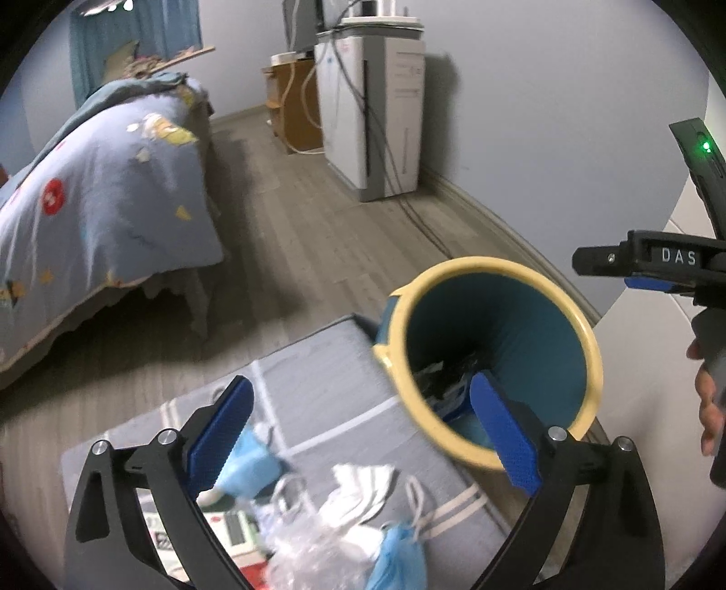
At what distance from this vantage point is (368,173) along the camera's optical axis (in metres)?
0.839

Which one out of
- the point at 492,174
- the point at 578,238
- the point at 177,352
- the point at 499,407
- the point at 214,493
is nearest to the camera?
the point at 499,407

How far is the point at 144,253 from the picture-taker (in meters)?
0.392

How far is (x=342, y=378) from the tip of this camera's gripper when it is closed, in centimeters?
15.3

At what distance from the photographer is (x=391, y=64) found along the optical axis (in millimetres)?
578

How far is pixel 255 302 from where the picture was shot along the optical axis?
2.123 ft

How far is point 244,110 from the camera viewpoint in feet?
7.199

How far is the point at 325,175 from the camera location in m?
1.078

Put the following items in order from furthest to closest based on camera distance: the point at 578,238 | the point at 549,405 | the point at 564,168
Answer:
the point at 578,238
the point at 564,168
the point at 549,405

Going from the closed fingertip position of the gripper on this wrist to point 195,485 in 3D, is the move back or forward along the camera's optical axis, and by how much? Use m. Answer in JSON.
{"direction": "back", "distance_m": 0.076}

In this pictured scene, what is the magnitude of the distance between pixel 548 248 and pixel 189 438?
2.524ft

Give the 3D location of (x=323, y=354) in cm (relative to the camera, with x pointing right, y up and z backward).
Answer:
(-4.3, -5.9, -29.4)

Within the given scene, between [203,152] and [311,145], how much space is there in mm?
557

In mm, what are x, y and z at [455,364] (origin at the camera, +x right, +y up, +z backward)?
(149, -104, -427)

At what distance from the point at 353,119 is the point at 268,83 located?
92.4cm

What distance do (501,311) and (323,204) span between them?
2.380ft

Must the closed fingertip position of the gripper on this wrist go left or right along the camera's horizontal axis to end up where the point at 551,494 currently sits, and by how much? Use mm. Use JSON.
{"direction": "right", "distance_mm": 45}

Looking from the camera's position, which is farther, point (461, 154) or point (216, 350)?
point (461, 154)

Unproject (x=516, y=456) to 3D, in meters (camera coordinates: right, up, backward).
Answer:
(0.048, -0.049, -0.067)

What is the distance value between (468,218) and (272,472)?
866 mm

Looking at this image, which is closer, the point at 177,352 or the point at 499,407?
the point at 499,407

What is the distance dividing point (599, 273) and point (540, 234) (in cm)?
59.5

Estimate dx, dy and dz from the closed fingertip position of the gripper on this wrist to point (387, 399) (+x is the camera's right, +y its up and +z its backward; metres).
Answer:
(0.024, -0.062, -0.128)

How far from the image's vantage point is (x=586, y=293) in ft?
1.710

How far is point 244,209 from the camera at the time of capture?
0.932m

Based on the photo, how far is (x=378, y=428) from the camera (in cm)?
24.1

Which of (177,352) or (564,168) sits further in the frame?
(177,352)
